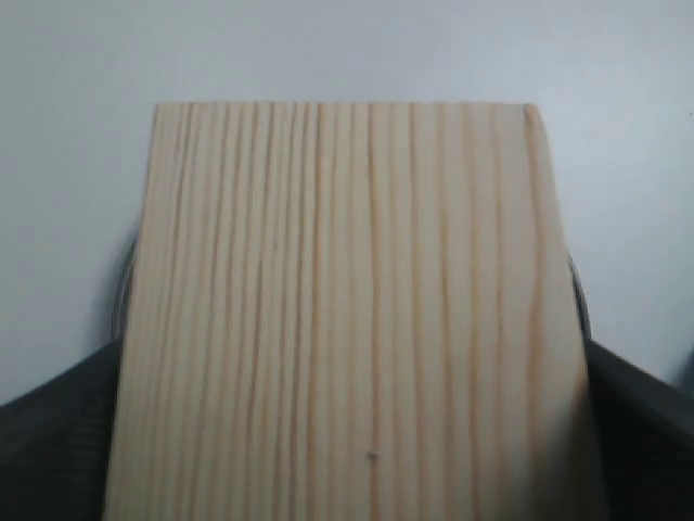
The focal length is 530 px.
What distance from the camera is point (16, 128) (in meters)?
0.33

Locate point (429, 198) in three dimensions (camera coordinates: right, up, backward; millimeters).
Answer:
(14, 6, -88)

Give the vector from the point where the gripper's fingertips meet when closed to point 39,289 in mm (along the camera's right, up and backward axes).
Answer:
(-172, 2, -181)

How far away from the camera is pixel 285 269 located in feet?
0.28

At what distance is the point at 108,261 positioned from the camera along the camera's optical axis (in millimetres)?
308

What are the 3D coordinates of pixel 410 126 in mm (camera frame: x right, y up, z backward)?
(11, 19, -93)

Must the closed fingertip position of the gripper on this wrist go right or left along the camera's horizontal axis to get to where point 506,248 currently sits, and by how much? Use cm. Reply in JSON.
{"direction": "right", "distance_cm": 2.4}

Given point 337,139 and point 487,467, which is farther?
point 337,139

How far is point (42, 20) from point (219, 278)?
1.139ft

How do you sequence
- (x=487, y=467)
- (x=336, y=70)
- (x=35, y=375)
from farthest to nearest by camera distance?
(x=336, y=70), (x=35, y=375), (x=487, y=467)

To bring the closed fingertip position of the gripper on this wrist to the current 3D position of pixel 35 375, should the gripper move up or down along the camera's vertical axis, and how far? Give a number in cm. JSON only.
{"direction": "down", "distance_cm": 4.2}

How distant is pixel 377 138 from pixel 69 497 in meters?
0.07

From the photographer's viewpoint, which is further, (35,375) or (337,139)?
(35,375)

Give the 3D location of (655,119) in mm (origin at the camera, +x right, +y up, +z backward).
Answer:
(210, 79, -365)

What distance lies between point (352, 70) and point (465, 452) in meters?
0.32

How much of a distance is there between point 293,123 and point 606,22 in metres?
0.37

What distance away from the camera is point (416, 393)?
80 mm

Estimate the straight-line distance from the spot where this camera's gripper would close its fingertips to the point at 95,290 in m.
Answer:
0.23

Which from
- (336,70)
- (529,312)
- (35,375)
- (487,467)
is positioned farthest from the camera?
(336,70)

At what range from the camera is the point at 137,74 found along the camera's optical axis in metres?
0.34

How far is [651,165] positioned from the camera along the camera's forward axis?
0.36 metres

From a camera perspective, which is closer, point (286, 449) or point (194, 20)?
point (286, 449)

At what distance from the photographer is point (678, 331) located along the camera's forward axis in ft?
1.07

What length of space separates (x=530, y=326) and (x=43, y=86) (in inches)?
13.70

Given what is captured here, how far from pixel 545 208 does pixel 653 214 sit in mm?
305

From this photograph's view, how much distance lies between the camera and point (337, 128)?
0.09 m

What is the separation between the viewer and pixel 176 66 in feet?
1.14
